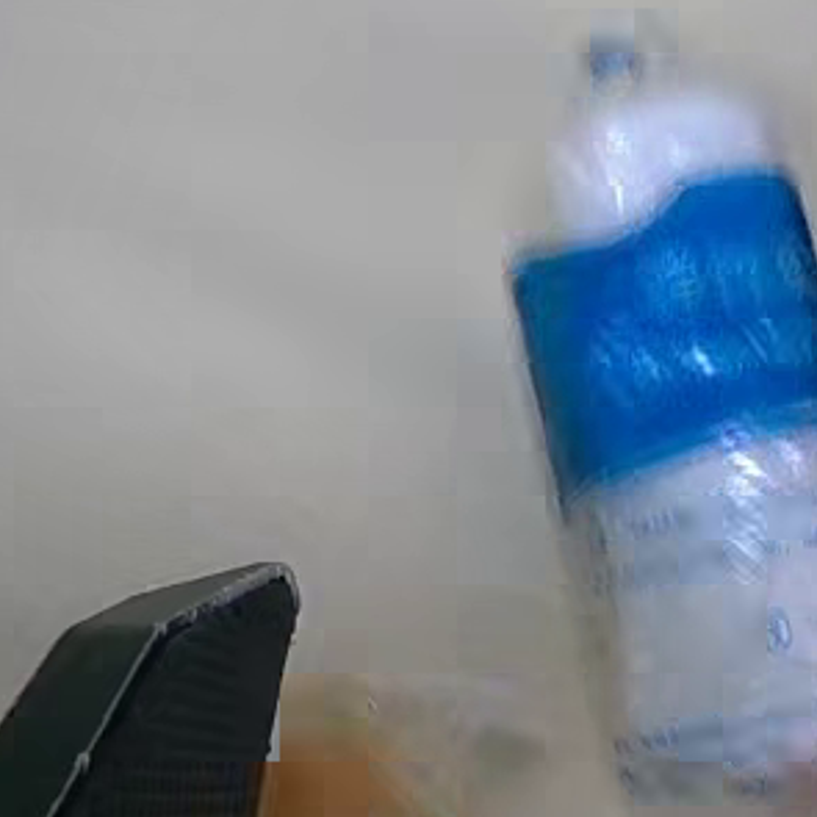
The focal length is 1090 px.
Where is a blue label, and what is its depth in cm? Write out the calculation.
Pixel: (685, 333)
Endpoints: (651, 222), (704, 443)
Apparent size = √((704 - 651)² + (443 - 222)²) = 227 px
Actual size ≈ 2.8 cm
Distance from the camera = focal length · actual size / apparent size = 1090 · 2.8 / 227 = 13.4 cm
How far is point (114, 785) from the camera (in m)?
0.065
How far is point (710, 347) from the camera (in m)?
0.131
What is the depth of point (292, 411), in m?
0.143
